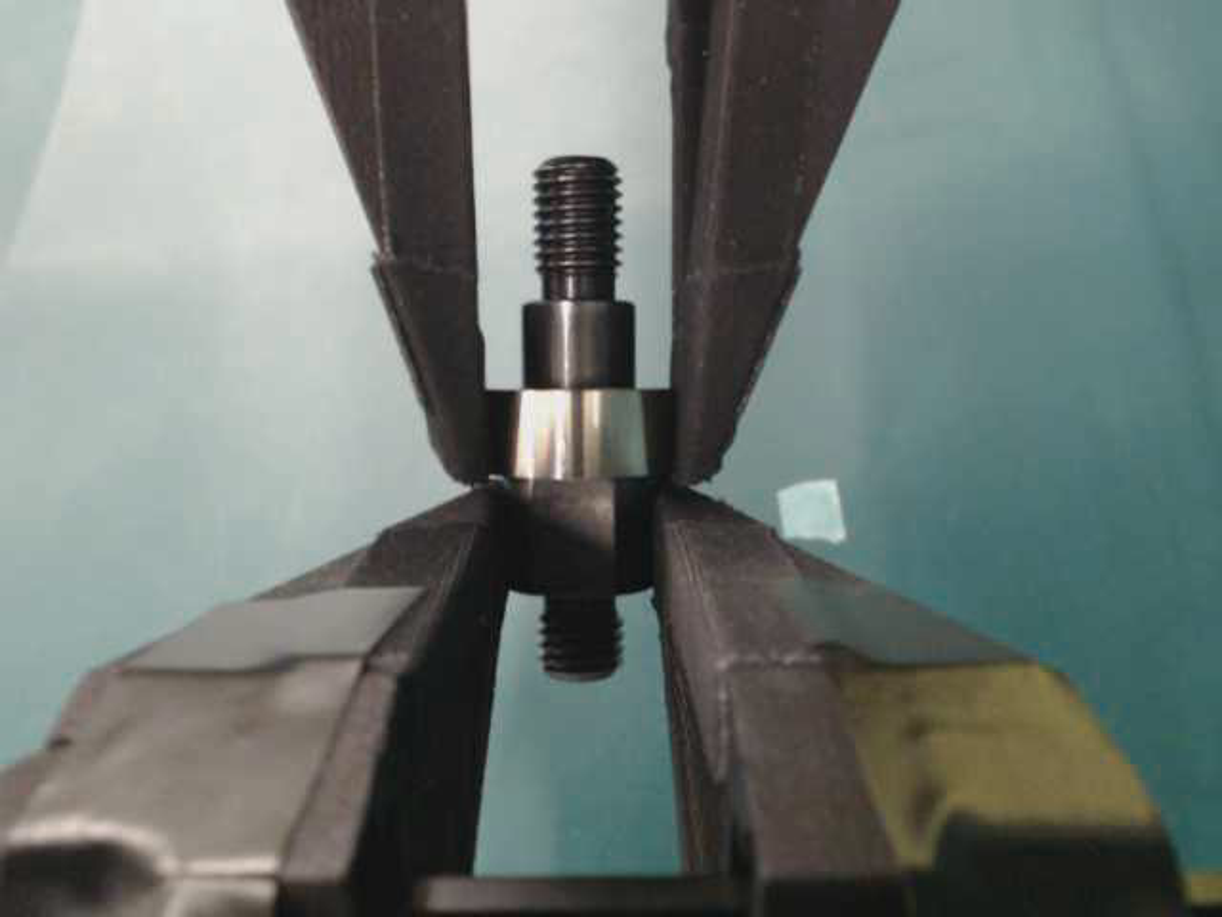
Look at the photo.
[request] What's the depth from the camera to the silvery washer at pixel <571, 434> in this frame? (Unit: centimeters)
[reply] 14.9 centimeters.
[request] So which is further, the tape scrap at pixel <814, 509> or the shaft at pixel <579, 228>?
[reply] The tape scrap.
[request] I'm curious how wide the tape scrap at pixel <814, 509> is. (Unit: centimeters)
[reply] 1.2 centimeters.
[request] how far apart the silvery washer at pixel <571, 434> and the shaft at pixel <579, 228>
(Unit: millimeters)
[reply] 26 millimeters.
